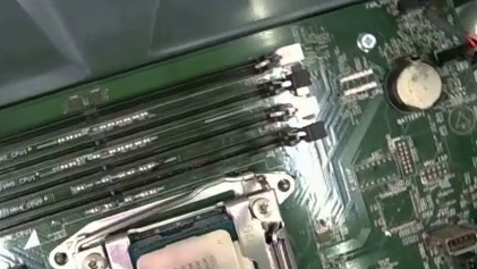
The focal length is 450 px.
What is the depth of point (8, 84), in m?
0.152
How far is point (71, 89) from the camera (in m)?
0.176
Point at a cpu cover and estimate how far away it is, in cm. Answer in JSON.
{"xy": [109, 265], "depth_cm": 17.5}
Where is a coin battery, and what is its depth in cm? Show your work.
Position in the image: (414, 83)
Endpoints: (389, 73), (439, 98)
Apparent size = √((439 - 389)² + (98 - 73)²) = 56 px
Physical size ≈ 2.3 cm
Distance = focal length · physical size / apparent size = 450 · 2.3 / 56 = 18.5 cm
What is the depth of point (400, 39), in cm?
19.0
